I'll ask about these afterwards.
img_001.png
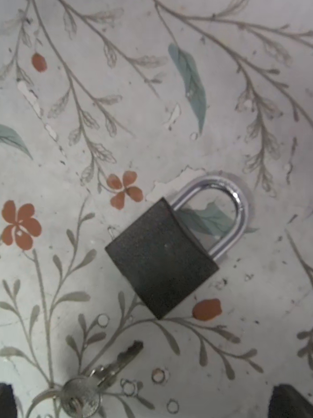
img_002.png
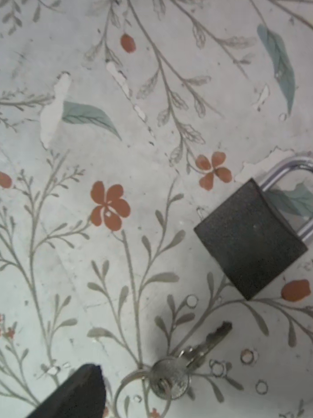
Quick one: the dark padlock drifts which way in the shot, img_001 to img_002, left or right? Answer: right
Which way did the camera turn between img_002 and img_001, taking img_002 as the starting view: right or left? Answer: right
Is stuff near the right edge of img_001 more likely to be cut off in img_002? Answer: yes
